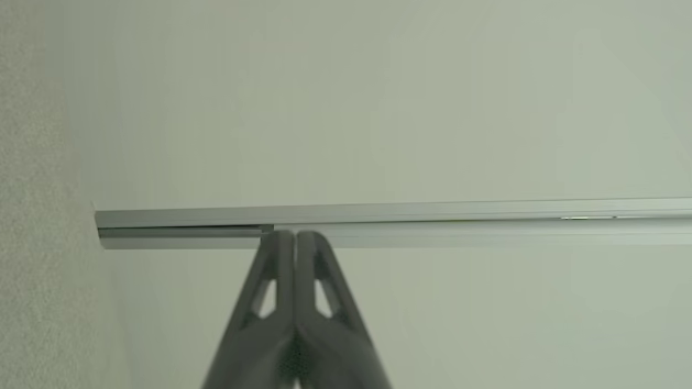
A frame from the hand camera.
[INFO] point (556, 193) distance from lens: 30.0 inches.
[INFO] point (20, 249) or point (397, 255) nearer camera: Point (20, 249).
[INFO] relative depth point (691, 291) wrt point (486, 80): 5.7 inches.
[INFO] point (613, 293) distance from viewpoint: 32.7 inches.
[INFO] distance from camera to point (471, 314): 32.8 inches.
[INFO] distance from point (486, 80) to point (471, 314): 14.0 inches.
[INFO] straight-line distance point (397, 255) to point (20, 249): 22.1 inches.
